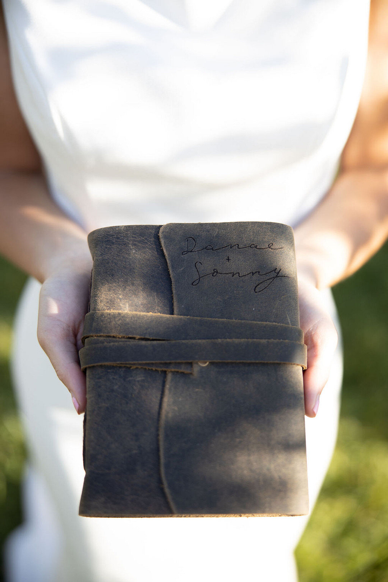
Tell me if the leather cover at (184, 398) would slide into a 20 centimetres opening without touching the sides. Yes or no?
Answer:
yes
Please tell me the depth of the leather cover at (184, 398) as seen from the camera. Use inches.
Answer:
17.9 inches
